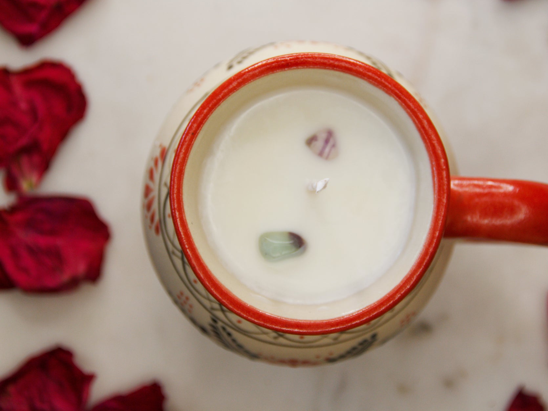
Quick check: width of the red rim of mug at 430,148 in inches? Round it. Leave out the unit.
3
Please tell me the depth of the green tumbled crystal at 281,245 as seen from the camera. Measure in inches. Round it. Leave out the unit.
10
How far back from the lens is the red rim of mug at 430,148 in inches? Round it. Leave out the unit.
10
